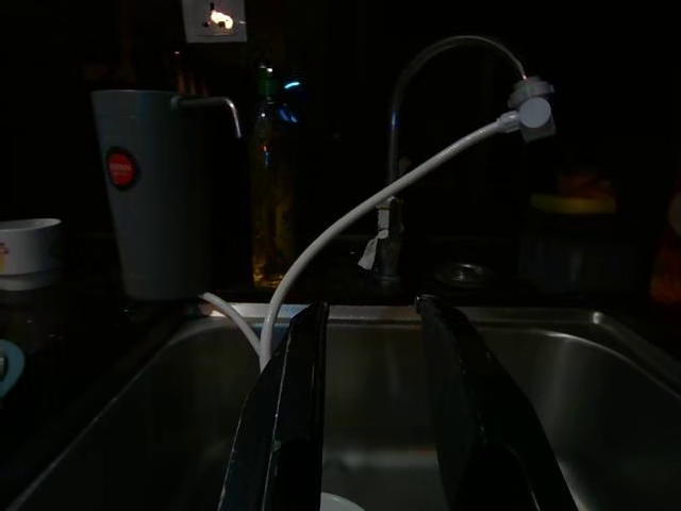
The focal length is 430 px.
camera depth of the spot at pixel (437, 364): 0.088m.
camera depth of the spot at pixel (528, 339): 0.492m.
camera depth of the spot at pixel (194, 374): 0.483m.
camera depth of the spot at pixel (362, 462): 0.512m.
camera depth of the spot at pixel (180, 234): 0.504m.
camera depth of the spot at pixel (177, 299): 0.521m.
